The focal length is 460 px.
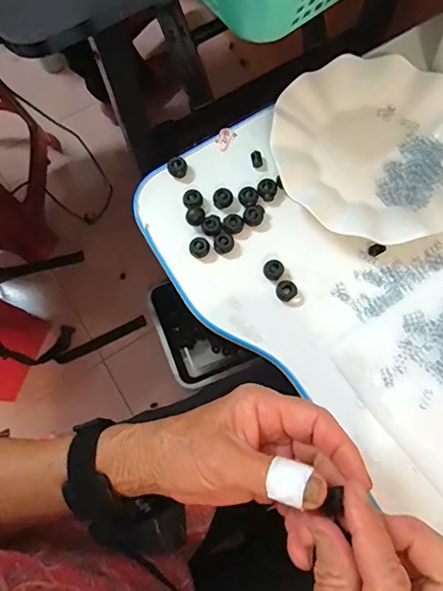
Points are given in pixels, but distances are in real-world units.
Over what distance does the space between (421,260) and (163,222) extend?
23.0 centimetres

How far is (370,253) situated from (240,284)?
0.117 metres

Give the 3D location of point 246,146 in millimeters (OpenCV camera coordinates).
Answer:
(23, -141, 435)

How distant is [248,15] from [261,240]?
0.562ft

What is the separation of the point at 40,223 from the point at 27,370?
12.76 inches

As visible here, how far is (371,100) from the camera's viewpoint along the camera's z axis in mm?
432

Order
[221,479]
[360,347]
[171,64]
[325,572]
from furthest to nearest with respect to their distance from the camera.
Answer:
[171,64] > [360,347] > [221,479] > [325,572]

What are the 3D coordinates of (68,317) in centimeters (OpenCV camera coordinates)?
(-35.8, 5.1, 107.5)

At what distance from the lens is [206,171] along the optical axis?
42.8cm

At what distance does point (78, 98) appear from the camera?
4.064 feet

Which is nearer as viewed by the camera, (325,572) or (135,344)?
(325,572)

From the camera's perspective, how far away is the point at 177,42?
20.81 inches

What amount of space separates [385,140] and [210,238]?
7.36 inches

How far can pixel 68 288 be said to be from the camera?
1.085 m

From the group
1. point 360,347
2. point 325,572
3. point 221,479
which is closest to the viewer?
point 325,572

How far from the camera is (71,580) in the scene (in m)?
0.307

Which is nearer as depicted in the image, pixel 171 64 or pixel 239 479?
pixel 239 479

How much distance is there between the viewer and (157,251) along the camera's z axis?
16.41 inches

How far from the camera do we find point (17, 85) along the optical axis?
1.193 meters

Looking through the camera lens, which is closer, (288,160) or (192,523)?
(288,160)

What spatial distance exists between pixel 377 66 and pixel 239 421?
1.168 feet

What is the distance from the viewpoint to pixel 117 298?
3.526ft

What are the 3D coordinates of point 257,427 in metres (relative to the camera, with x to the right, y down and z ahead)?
(0.021, 0.079, 0.275)
